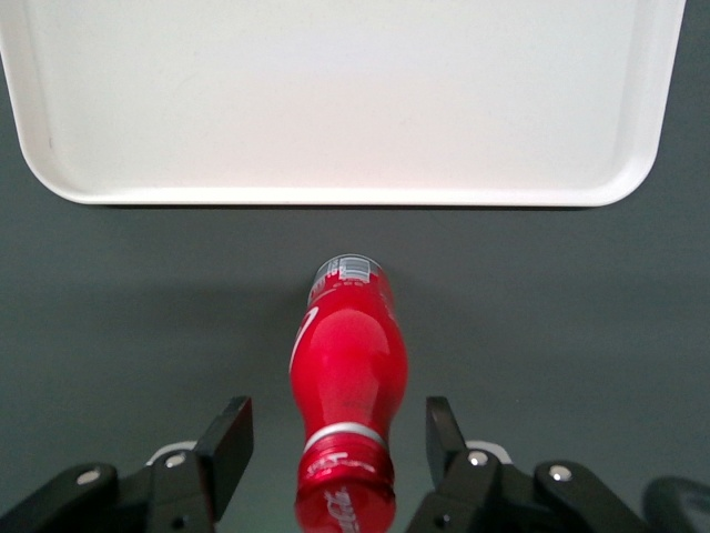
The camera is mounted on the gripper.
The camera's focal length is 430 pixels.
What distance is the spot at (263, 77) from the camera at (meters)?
0.250 meters.
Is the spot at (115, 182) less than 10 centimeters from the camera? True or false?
False.
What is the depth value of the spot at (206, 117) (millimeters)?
255 millimeters.
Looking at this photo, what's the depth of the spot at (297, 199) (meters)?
0.266 meters.
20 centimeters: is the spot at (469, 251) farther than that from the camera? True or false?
True.
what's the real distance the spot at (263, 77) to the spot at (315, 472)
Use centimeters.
21.9 centimeters.
